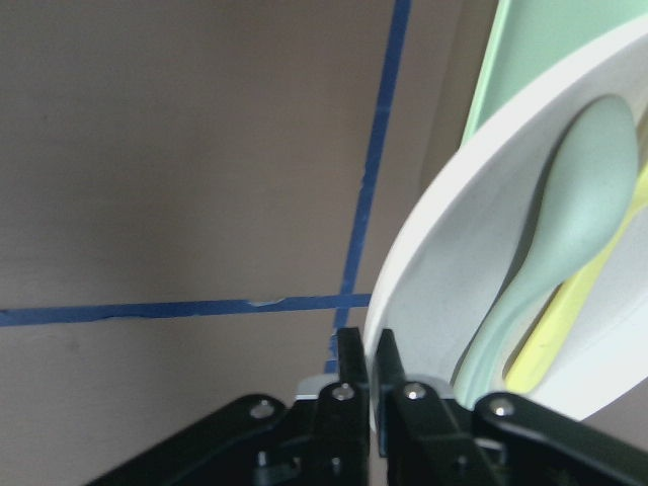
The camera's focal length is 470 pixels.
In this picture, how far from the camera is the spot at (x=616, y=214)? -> ~15.4 centimeters
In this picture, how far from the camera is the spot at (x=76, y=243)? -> ~23.5 centimeters
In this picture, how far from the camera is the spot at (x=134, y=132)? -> ~22.5 centimeters
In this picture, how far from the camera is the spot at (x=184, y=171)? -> ~24.0 centimeters
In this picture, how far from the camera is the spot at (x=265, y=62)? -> ~23.3 centimeters
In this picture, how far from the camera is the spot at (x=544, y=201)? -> ~15.8 centimeters
